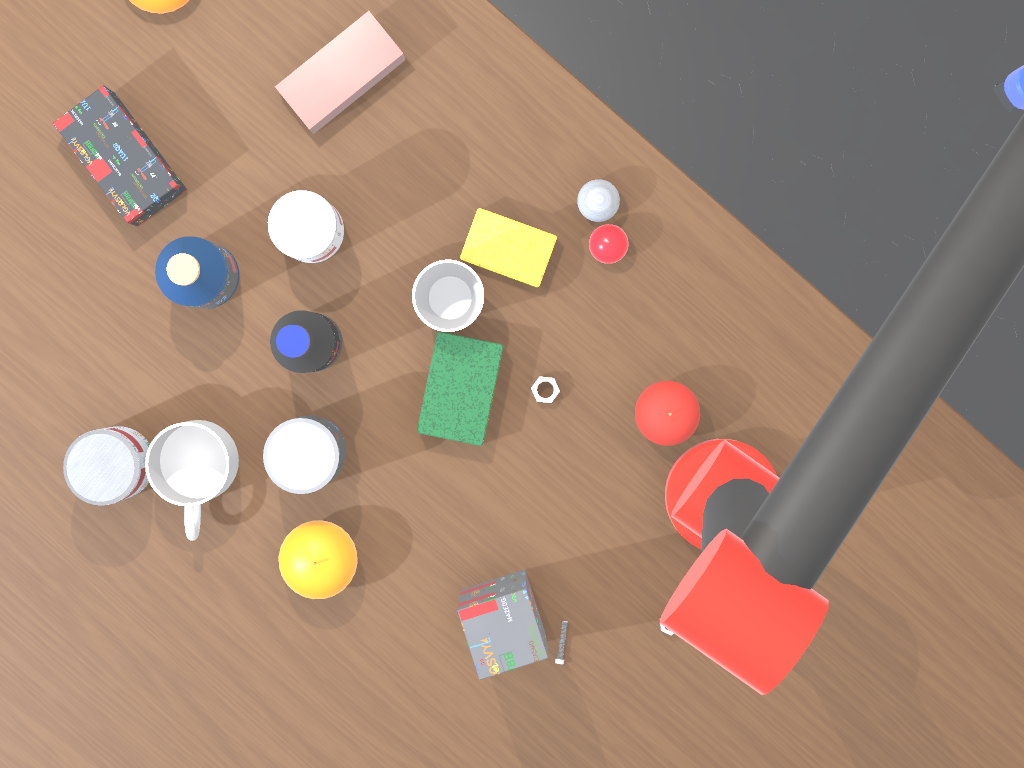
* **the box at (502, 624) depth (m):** 2.19
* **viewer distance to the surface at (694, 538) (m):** 2.35
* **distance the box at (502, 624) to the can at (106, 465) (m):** 0.42
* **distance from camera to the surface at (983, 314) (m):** 1.83
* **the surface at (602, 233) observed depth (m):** 2.34
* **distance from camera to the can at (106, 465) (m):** 2.27
